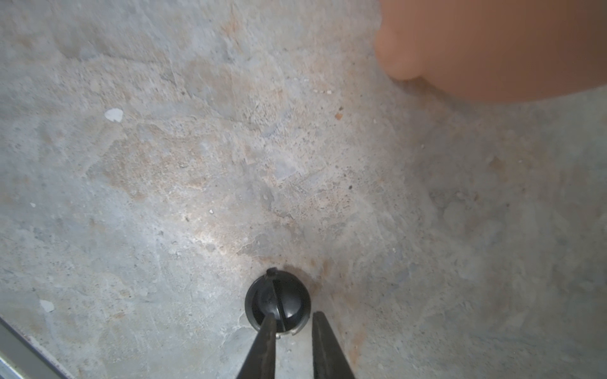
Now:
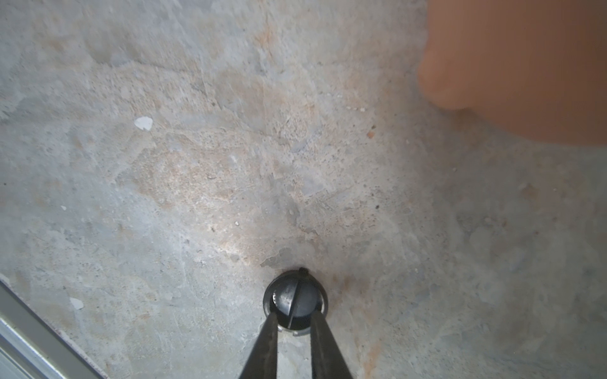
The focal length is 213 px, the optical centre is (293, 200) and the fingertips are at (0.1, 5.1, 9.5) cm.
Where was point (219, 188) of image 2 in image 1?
[192, 176]
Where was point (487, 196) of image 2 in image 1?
[456, 171]
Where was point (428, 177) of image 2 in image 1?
[398, 154]
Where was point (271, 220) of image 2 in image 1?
[246, 206]
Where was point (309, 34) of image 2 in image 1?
[273, 22]
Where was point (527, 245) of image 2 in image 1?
[499, 218]
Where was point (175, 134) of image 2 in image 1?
[146, 124]
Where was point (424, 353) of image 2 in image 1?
[409, 336]
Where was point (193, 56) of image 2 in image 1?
[162, 47]
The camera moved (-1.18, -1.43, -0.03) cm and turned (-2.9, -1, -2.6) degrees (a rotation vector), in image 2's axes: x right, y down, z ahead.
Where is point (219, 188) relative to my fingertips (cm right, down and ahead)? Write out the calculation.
Same point in image 1: (192, 176)
Lens distortion: small
Corrected for the turn = (192, 176) rotated by (2.9, 1, 2.6) degrees = (197, 161)
Parallax in y = 161 - 188 = -27 px
Pixels from centre = 161 - 200 = -39 px
Depth = (focal length · move down - pixels from centre · move ahead) / parallax = (213 · (-1.43) - (-39) · (-0.03)) / (-27) = (-304.59 - 1.17) / (-27) = -305.76 / (-27) = 11.3 cm
Right of the camera = (x - centre x) · depth / focal length = (219 - 293) · 11.3 / 213 = -3.9 cm
Down from the camera = (y - centre y) · depth / focal length = (188 - 200) · 11.3 / 213 = -0.6 cm
Offset = (right, down, depth) - fingertips = (-3.9, -0.6, 11.3) - (0.1, 5.1, 9.5) = (-4.0, -5.7, 1.8) cm
Between the fingers? no
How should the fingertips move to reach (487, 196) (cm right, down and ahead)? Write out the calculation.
Same point in image 1: (456, 171)
Lens distortion: small
Corrected for the turn = (456, 171) rotated by (2.9, 1, 2.6) degrees = (465, 167)
Parallax in y = 167 - 196 = -29 px
Pixels from centre = 167 - 200 = -33 px
Depth = (focal length · move down - pixels from centre · move ahead) / parallax = (213 · (-1.43) - (-33) · (-0.03)) / (-29) = (-304.59 - 0.99) / (-29) = -305.58 / (-29) = 10.5 cm
Right of the camera = (x - centre x) · depth / focal length = (487 - 293) · 10.5 / 213 = 9.6 cm
Down from the camera = (y - centre y) · depth / focal length = (196 - 200) · 10.5 / 213 = -0.2 cm
Offset = (right, down, depth) - fingertips = (9.6, -0.2, 10.5) - (0.1, 5.1, 9.5) = (9.5, -5.3, 1.0) cm
Between the fingers? no
